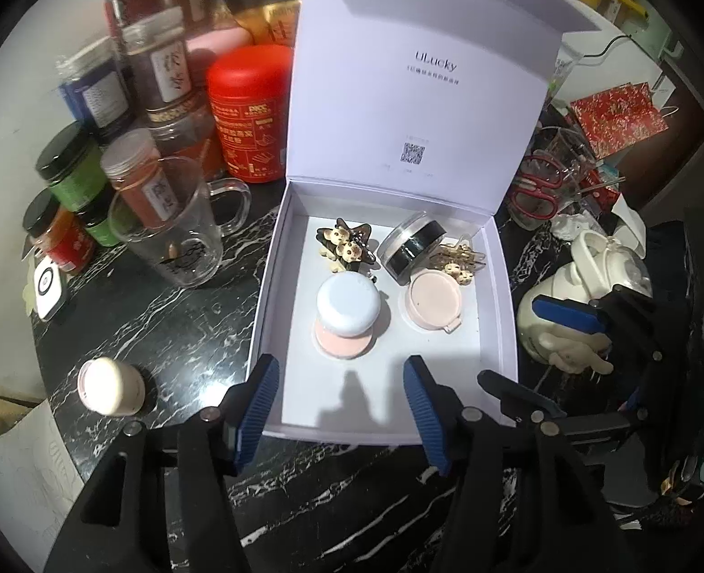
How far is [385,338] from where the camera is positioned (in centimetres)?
24.4

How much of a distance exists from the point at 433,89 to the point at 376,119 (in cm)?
5.2

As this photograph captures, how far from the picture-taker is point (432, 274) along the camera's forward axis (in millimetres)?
253

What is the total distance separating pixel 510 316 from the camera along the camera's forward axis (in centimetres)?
21.7

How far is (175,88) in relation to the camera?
0.158 meters

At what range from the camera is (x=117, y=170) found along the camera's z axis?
6.17 inches

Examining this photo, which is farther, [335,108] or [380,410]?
[380,410]

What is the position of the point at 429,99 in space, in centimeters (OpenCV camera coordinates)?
(6.0, -14.1, 17.1)

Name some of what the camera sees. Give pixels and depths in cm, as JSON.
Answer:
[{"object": "blue-lidded jar", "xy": [347, 310], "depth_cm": 19.1}, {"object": "pink compact", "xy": [345, 343], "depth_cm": 21.4}, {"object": "white box", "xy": [496, 285], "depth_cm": 24.3}]

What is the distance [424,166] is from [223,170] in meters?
0.220

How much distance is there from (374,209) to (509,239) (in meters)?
0.190

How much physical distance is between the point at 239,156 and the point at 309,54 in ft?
0.445

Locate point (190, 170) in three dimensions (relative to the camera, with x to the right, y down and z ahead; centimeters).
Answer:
(-13.1, -9.6, 18.7)

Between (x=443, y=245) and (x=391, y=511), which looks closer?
(x=391, y=511)

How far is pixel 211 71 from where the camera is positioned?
161 mm

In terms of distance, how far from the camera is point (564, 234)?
12.68 inches

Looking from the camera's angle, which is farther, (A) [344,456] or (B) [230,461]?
(A) [344,456]

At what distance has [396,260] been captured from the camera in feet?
0.755
